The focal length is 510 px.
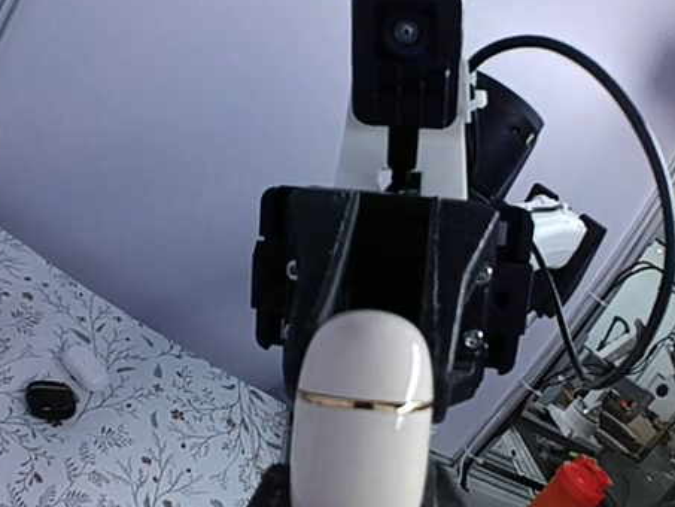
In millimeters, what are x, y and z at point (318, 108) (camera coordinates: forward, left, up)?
(665, 27, 195)

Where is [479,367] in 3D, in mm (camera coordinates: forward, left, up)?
(165, -48, -39)

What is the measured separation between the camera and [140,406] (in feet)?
1.801

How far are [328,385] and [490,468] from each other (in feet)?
3.162

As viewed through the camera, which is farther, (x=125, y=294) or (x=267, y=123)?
(x=125, y=294)

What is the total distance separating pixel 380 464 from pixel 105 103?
0.725 metres

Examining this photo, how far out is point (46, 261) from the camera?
2.370 feet

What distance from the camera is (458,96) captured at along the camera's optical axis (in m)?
0.156

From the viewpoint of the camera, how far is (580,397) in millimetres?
1316

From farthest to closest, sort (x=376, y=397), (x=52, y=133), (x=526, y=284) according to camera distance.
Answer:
1. (x=52, y=133)
2. (x=526, y=284)
3. (x=376, y=397)

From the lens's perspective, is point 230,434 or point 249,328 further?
point 249,328

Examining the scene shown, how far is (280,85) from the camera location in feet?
2.152

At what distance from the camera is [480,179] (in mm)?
241

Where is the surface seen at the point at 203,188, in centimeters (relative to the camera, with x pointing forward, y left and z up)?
(69.4, 18.9, 9.0)

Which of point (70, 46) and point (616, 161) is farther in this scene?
point (616, 161)

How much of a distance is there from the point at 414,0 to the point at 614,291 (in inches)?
28.54

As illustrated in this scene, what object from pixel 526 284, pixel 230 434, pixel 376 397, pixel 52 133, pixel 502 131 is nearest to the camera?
pixel 376 397

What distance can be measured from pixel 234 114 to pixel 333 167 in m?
0.154

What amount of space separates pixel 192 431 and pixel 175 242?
0.280m

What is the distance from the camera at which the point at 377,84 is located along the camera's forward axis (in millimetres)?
155

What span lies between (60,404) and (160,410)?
138mm

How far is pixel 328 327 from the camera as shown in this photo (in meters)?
0.079

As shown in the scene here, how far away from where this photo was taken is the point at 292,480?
73mm
